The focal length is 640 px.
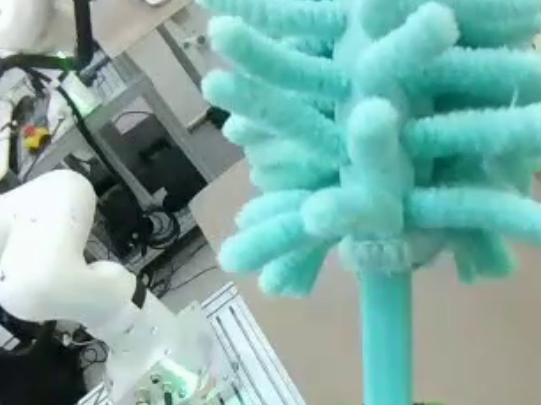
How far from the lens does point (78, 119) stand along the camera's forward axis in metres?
2.208

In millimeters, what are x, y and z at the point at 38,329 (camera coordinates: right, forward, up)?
(-924, 2369, -472)

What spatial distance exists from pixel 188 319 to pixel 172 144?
6.205ft

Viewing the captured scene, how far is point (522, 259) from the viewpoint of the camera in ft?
2.307

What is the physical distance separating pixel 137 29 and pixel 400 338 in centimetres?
226.5

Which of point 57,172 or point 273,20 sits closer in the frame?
point 273,20

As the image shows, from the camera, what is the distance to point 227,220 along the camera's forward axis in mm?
1067

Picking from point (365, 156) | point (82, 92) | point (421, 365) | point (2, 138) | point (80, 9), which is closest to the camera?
point (365, 156)

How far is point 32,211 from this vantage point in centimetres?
87.8

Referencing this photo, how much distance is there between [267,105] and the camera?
0.353 feet

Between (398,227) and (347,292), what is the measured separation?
72.0 centimetres

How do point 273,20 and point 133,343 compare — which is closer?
point 273,20

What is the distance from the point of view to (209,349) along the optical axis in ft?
3.439

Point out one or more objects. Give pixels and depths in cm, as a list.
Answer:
- fluffy teal duster (389, 76): 9.9 cm

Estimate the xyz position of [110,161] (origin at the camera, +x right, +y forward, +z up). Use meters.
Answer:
(-0.596, 2.331, 0.158)

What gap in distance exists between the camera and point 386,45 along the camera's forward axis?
9.8 centimetres

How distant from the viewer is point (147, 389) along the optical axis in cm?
98.4

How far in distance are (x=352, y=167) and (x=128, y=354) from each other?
941 millimetres
